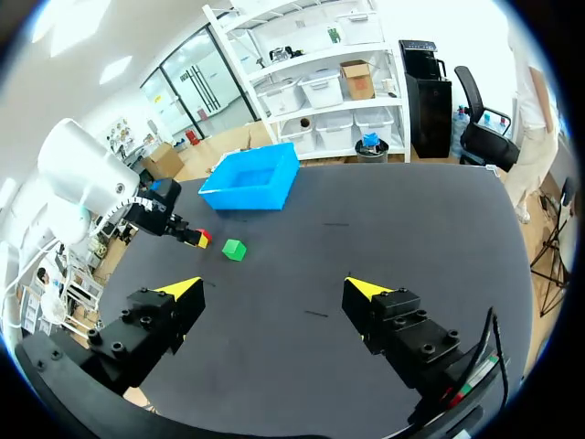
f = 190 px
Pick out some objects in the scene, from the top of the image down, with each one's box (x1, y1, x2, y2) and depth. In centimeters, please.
cardboard box: [340, 60, 375, 100]; 93.8 cm
clear plastic storage box: [299, 69, 343, 109]; 108.1 cm
clear plastic storage box: [258, 79, 305, 116]; 124.9 cm
white metal shelf: [268, 96, 402, 123]; 127.9 cm
clear plastic storage box: [355, 107, 394, 145]; 125.7 cm
clear plastic storage box: [316, 111, 354, 150]; 136.1 cm
clear plastic storage box: [280, 117, 316, 155]; 152.3 cm
white metal shelf: [297, 132, 405, 161]; 127.1 cm
black trash can: [355, 140, 388, 163]; 116.4 cm
blue plastic bin: [198, 143, 300, 210]; 52.8 cm
cardboard box: [141, 143, 184, 179]; 284.5 cm
green cube: [222, 239, 247, 262]; 34.9 cm

